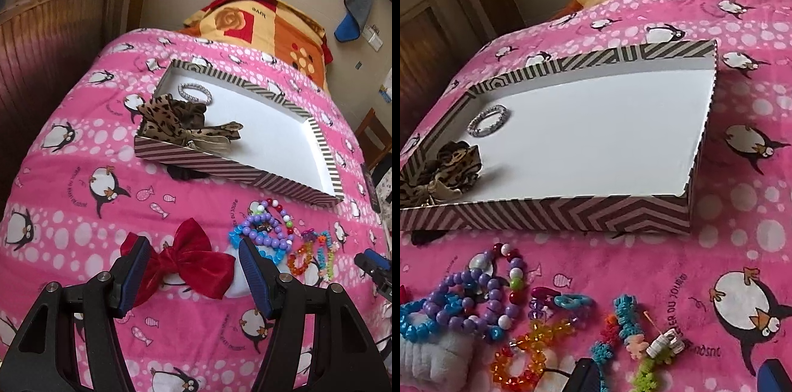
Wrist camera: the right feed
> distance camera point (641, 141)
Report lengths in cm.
Maybe 28.0 cm.
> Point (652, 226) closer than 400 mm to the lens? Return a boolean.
True
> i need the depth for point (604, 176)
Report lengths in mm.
The depth is 266 mm.
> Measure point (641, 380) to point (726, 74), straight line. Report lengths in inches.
I get 11.9 in.
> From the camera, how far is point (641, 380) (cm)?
It's roughly 15.0 cm from the lens.
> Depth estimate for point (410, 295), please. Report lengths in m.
Approximately 0.270 m.
